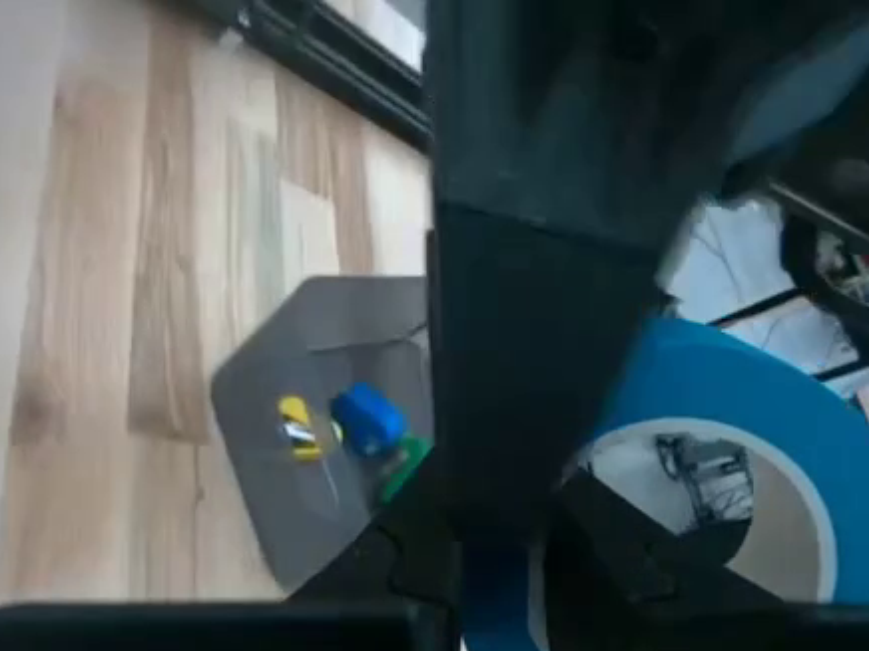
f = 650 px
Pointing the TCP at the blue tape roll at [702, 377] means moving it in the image up.
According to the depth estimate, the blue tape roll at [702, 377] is eight centimetres from the camera.
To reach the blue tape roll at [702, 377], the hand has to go right.
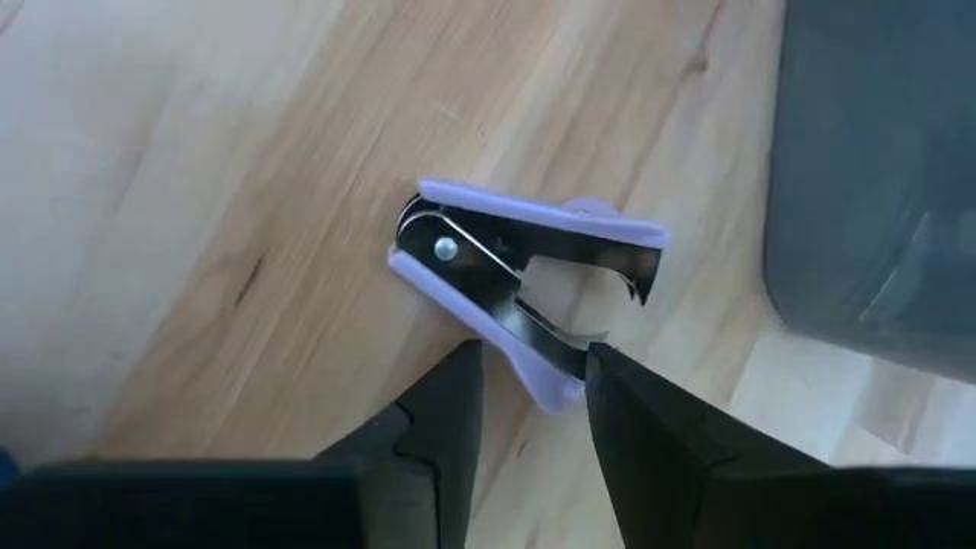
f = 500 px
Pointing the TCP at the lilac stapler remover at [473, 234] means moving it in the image up.
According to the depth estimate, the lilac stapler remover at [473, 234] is eleven centimetres from the camera.
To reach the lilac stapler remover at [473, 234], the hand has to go left.
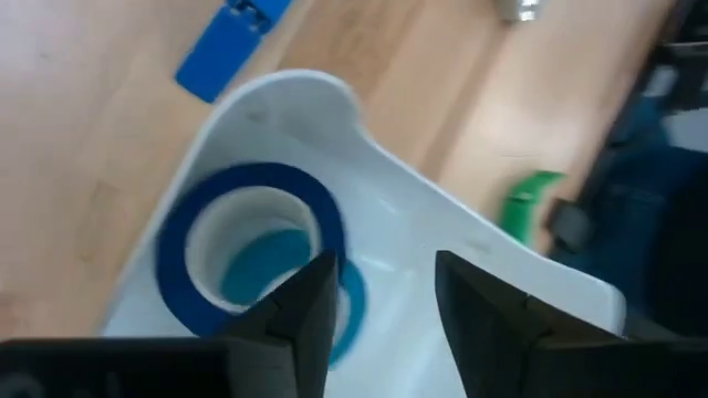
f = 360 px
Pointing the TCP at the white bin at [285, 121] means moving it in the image up.
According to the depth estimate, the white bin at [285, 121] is fifteen centimetres from the camera.
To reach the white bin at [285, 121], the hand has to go left.
